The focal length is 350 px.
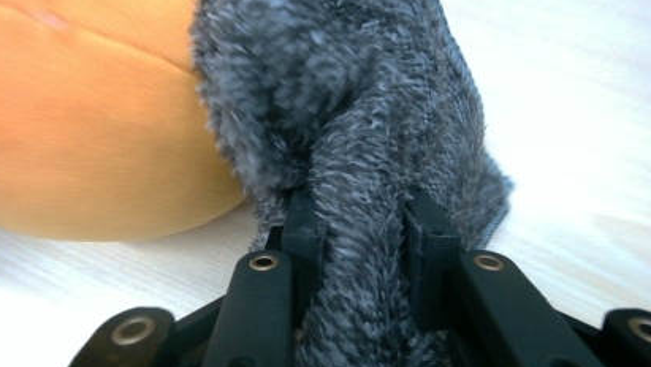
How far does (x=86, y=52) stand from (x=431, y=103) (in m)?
0.082

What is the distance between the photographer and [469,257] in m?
0.071

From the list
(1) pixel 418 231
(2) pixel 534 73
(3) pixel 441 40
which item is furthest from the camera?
(2) pixel 534 73

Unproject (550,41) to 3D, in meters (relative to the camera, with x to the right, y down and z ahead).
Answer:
(0.122, -0.077, 0.185)

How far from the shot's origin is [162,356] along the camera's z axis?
0.052m

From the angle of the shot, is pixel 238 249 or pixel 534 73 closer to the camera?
pixel 238 249

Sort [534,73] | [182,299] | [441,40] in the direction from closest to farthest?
[441,40]
[182,299]
[534,73]

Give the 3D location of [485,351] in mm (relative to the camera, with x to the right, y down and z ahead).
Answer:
(28, 30, 60)

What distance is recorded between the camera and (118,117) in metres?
0.079

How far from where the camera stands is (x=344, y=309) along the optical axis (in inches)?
2.93

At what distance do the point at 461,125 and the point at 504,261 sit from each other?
5.2 cm

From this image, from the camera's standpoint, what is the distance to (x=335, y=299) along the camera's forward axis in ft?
0.246

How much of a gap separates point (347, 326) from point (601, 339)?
0.149 ft

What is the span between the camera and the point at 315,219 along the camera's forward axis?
0.078m

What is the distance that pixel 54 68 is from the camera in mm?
72

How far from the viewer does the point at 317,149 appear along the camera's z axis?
3.41 inches

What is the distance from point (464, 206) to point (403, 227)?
0.149ft

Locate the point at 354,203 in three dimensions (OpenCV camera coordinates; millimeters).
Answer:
(7, 5, 80)

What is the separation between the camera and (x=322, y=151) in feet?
0.281

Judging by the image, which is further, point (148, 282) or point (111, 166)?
point (148, 282)

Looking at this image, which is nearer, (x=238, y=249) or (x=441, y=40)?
(x=441, y=40)

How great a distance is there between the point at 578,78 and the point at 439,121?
0.135 meters

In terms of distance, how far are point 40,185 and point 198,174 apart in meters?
0.045
